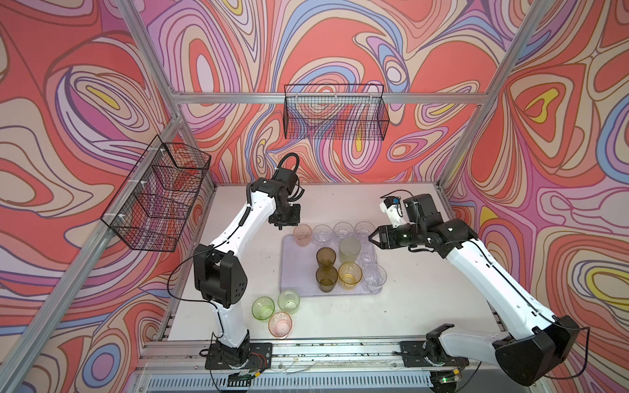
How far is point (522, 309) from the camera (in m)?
0.412
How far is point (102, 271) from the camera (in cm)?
63.2
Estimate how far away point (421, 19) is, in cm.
75.7
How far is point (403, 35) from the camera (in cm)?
79.1
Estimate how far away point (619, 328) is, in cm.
53.5
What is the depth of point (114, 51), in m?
0.678
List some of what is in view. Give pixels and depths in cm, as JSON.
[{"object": "pale green glass front", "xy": [350, 247], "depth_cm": 87.5}, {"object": "clear glass", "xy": [342, 230], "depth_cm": 99.9}, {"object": "green glass", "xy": [263, 307], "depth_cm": 83.8}, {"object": "clear glass", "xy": [374, 276], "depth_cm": 91.5}, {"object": "clear glass", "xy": [362, 229], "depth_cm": 98.6}, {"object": "clear glass", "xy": [322, 234], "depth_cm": 99.3}]
